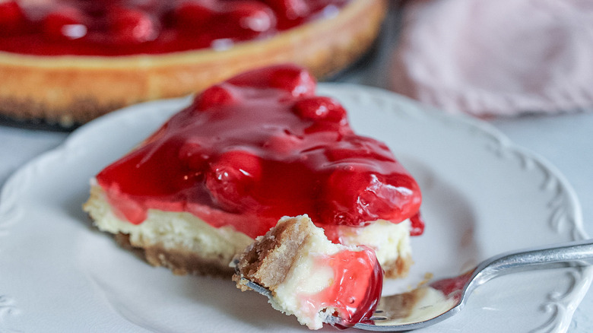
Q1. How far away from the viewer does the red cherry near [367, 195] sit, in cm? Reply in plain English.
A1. The z-distance from the camera to the red cherry near [367, 195] is 21.5 centimeters.

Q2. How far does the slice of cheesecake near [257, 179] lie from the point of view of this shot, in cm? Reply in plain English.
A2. The depth of the slice of cheesecake near [257, 179] is 22.2 centimeters.

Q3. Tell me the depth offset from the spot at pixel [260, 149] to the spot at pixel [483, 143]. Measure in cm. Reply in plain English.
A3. The extra depth of the spot at pixel [483, 143] over the spot at pixel [260, 149] is 3.9 centimeters.

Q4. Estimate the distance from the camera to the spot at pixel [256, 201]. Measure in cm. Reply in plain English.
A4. The distance between the lens and the spot at pixel [256, 201] is 22.0 centimeters.

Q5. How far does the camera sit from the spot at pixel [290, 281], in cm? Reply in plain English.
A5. The estimated depth of the spot at pixel [290, 281] from the camera is 20.0 centimeters.

